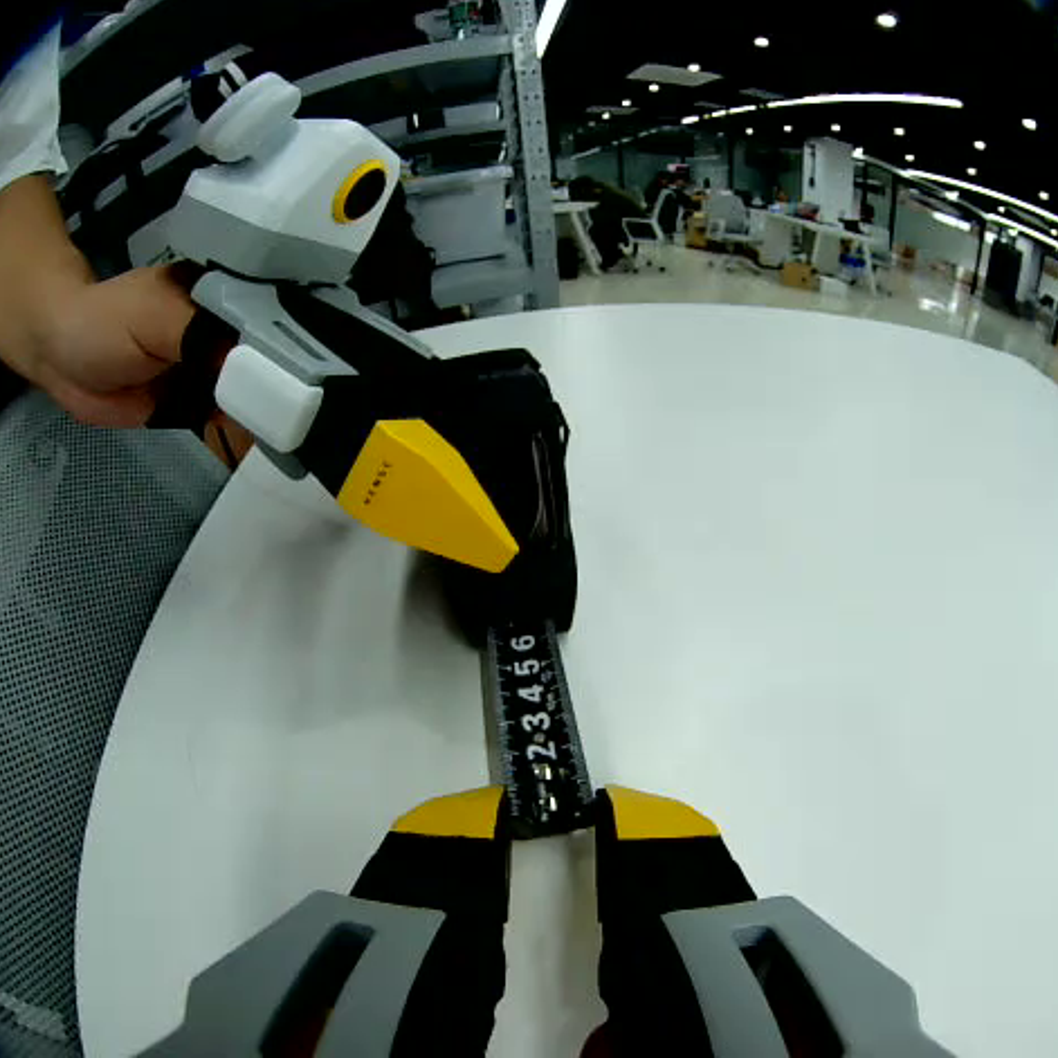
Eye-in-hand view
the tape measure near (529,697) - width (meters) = 0.022
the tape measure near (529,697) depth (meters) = 0.140
